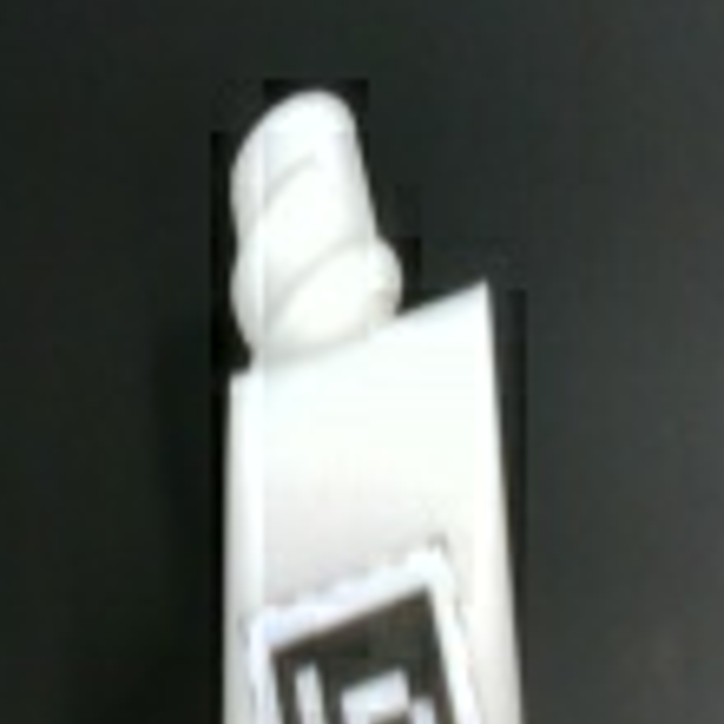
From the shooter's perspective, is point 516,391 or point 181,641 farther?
point 516,391

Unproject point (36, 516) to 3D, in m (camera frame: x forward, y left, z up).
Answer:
(0.157, 0.050, -0.013)

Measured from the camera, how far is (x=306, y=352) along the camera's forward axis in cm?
13.4

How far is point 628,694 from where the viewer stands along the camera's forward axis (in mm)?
163

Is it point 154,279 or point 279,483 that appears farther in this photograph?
point 154,279

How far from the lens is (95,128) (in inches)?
6.98

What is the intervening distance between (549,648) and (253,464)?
58mm

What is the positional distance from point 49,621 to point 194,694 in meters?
0.023

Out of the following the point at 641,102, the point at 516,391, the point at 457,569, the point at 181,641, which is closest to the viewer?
the point at 457,569

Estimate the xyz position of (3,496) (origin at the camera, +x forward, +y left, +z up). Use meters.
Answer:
(0.157, 0.055, -0.012)

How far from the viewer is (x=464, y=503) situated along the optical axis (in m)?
0.128

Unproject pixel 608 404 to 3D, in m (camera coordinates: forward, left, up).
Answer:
(0.177, -0.041, -0.004)

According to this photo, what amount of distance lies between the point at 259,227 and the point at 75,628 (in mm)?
44

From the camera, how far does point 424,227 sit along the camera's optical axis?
181mm

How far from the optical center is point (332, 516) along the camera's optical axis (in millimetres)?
126

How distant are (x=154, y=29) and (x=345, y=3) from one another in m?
0.035

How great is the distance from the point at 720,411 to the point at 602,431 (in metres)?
0.021

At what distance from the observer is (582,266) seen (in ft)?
0.602

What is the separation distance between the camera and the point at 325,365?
0.131 metres

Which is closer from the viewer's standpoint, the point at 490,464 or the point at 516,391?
the point at 490,464

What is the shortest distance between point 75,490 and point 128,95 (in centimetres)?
4.4

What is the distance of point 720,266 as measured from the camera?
0.187 meters

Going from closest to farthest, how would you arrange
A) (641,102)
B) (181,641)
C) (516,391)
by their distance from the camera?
1. (181,641)
2. (516,391)
3. (641,102)
